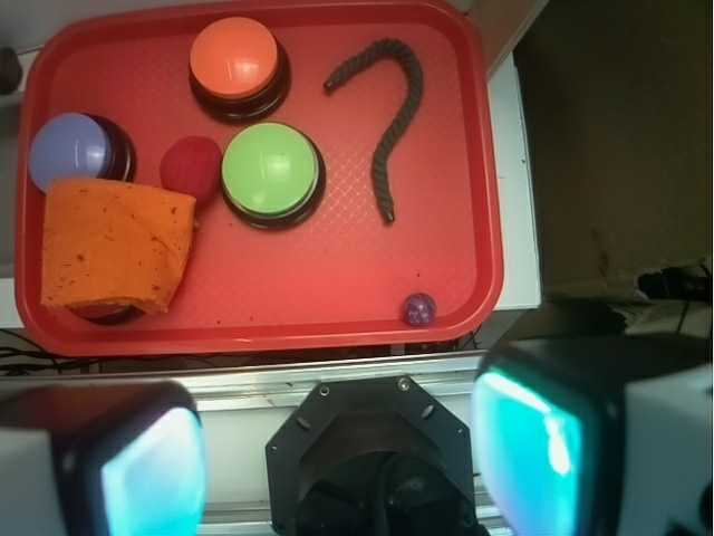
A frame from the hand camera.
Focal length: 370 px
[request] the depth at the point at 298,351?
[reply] approx. 11.9 in
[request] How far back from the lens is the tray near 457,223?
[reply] approx. 12.5 in
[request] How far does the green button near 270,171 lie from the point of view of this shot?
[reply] approx. 11.2 in
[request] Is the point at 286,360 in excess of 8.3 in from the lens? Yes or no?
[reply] yes
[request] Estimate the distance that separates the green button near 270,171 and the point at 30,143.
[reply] approx. 8.6 in
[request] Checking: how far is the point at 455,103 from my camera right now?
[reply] approx. 12.8 in
